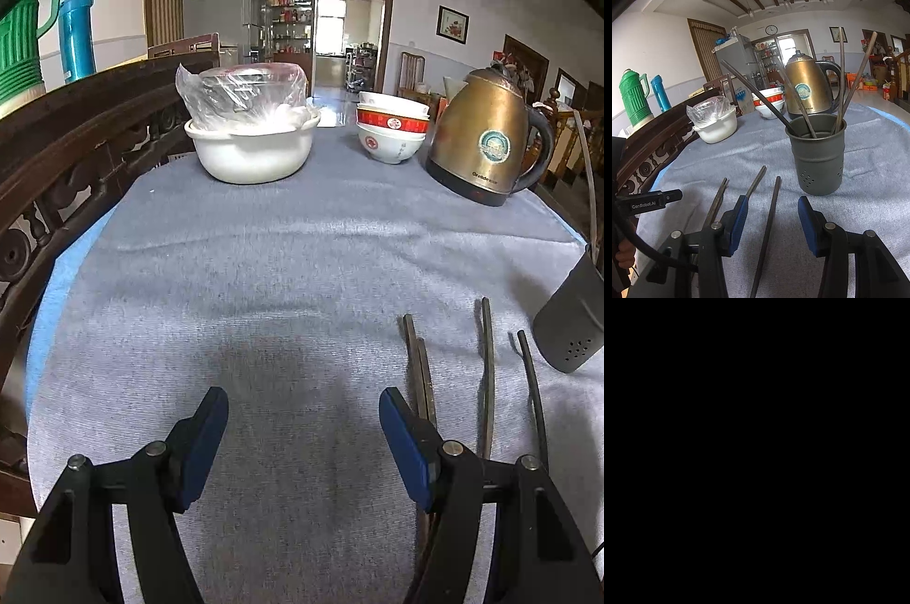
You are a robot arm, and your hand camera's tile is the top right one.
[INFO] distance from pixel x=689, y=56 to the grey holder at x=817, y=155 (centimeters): 266
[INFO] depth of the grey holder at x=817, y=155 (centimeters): 15
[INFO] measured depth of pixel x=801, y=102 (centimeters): 20
